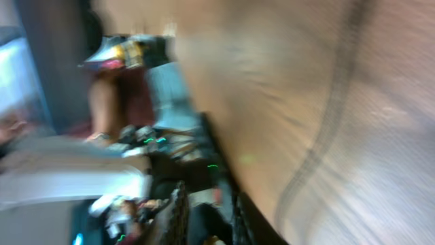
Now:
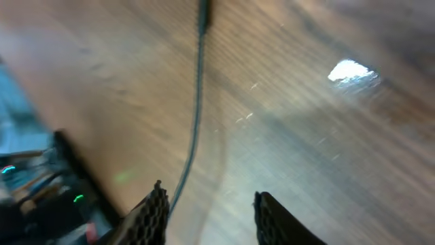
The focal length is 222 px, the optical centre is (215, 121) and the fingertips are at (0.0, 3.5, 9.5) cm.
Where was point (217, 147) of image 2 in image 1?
[352, 143]
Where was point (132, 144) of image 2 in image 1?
[263, 129]
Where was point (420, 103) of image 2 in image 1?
out of view
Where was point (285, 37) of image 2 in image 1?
out of view
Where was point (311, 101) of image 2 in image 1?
out of view
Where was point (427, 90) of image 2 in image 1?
out of view
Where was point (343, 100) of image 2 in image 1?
out of view
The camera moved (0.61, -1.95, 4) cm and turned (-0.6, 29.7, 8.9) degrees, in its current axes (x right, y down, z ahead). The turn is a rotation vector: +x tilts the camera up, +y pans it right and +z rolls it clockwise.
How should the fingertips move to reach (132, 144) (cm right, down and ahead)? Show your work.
Match in image 1: (263, 129)
Lens distortion: small
Corrected for the turn = (263, 129) rotated by (0.6, -29.7, -8.9) degrees = (146, 128)
Disparity in y = 128 - 144 = -16 px
Pixels from centre = 128 - 121 = 7 px
Depth = (focal length * move down - pixels from centre * move ahead) / disparity = (222 * (-1.95) - 7 * 4) / (-16) = (-432.9 - 28) / (-16) = -460.9 / (-16) = 28.8 cm
Right of the camera = (x - centre x) * depth / focal length = (132 - 215) * 28.8 / 222 = -10.8 cm
Down from the camera = (y - centre y) * depth / focal length = (144 - 121) * 28.8 / 222 = 3.0 cm
From the fingertips = (right, down, depth) - fingertips = (-10.8, 3.0, 28.8) - (0.0, 3.5, 9.5) = (-10.8, -0.5, 19.3) cm
Would closing now pinch that exact spot? no
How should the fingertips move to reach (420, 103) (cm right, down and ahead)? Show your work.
Match in image 1: out of view, so can't triangulate
Depth ~ 11.1 cm
Right of the camera ~ 10.4 cm
Down from the camera ~ -0.9 cm
From the fingertips = (right, down, depth) - fingertips = (10.4, -0.9, 11.1) - (0.0, 3.5, 9.5) = (10.4, -4.4, 1.6) cm
Would closing now pinch that exact spot? no
